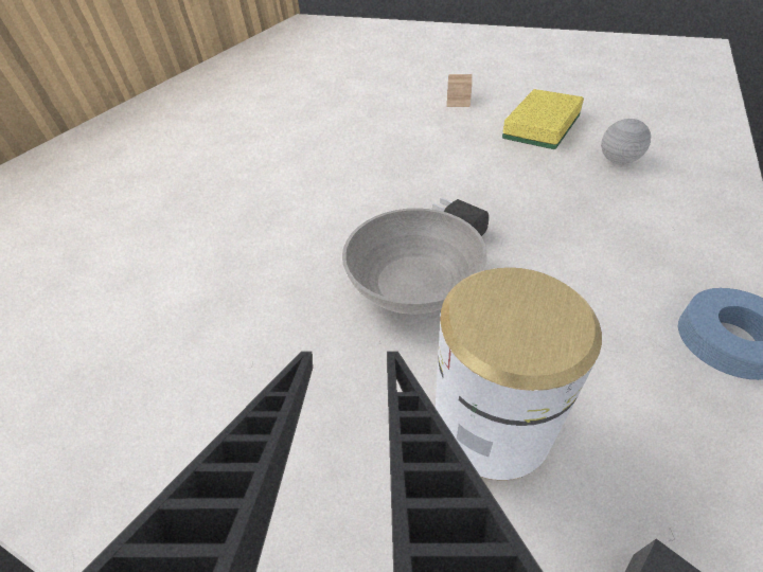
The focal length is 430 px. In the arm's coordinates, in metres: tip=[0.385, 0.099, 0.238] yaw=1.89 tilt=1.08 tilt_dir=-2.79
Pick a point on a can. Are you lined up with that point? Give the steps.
Can: at (512, 365)
Where the gripper would land if lowered vertically: (378, 504)
Error right in the image ≈ 0.064 m
Error up in the image ≈ 0.020 m
Image right, in the arm's axes = (cos(yaw), sin(yaw)) = (cos(1.89), sin(1.89)) = (-0.314, 0.949)
Image up, in the arm's axes = (-sin(yaw), cos(yaw)) = (-0.949, -0.314)
Move = error right × image right + error up × image up = 0.064 × (-0.314, 0.949) + 0.020 × (-0.949, -0.314) = (-0.039, 0.054) m
New position = tip + move = (0.385, 0.099) + (-0.039, 0.054) = (0.346, 0.153) m
Distance to move = √((-0.039)² + 0.054²) = 0.067 m
Lined up (within 0.02 m)? 0.067 ≥ 0.02, so no
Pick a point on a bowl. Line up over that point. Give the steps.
Bowl: at (412, 258)
Where the gripper would land if lowered vertically: (378, 504)
Error right in the image ≈ 0.032 m
Error up in the image ≈ 0.208 m
Image right, in the arm's axes = (cos(yaw), sin(yaw)) = (cos(1.89), sin(1.89)) = (-0.314, 0.949)
Image up, in the arm's axes = (-sin(yaw), cos(yaw)) = (-0.949, -0.314)
Move = error right × image right + error up × image up = 0.032 × (-0.314, 0.949) + 0.208 × (-0.949, -0.314) = (-0.207, -0.035) m
New position = tip + move = (0.385, 0.099) + (-0.207, -0.035) = (0.178, 0.064) m
Distance to move = √((-0.207)² + (-0.035)²) = 0.210 m
Lined up to begin with (within 0.02 m)? 0.210 ≥ 0.02, so no
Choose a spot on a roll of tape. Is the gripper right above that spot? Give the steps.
Roll of tape: at (720, 341)
Where the gripper would land if lowered vertically: (378, 504)
Error right in the image ≈ 0.235 m
Error up in the image ≈ 0.092 m
Image right, in the arm's axes = (cos(yaw), sin(yaw)) = (cos(1.89), sin(1.89)) = (-0.314, 0.949)
Image up, in the arm's axes = (-sin(yaw), cos(yaw)) = (-0.949, -0.314)
Move = error right × image right + error up × image up = 0.235 × (-0.314, 0.949) + 0.092 × (-0.949, -0.314) = (-0.161, 0.194) m
New position = tip + move = (0.385, 0.099) + (-0.161, 0.194) = (0.224, 0.293) m
Distance to move = √((-0.161)² + 0.194²) = 0.252 m
Lined up (within 0.02 m)? 0.252 ≥ 0.02, so no
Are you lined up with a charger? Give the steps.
Charger: at (465, 213)
Where the gripper would land if lowered vertically: (378, 504)
Error right in the image ≈ 0.083 m
Error up in the image ≈ 0.241 m
Image right, in the arm's axes = (cos(yaw), sin(yaw)) = (cos(1.89), sin(1.89)) = (-0.314, 0.949)
Image up, in the arm's axes = (-sin(yaw), cos(yaw)) = (-0.949, -0.314)
Move = error right × image right + error up × image up = 0.083 × (-0.314, 0.949) + 0.241 × (-0.949, -0.314) = (-0.255, 0.003) m
New position = tip + move = (0.385, 0.099) + (-0.255, 0.003) = (0.130, 0.102) m
Distance to move = √((-0.255)² + 0.003²) = 0.255 m
Lined up (within 0.02 m)? 0.255 ≥ 0.02, so no
